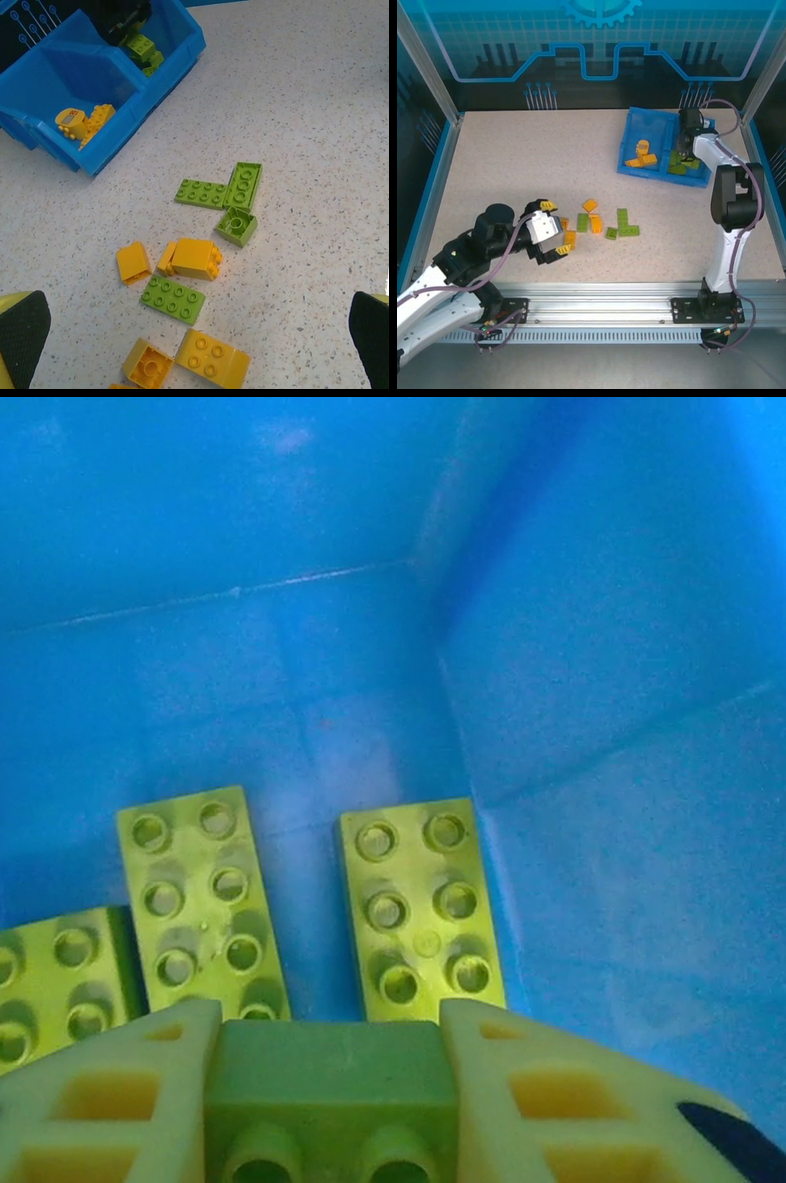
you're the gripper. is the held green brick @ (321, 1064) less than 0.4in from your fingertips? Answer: No
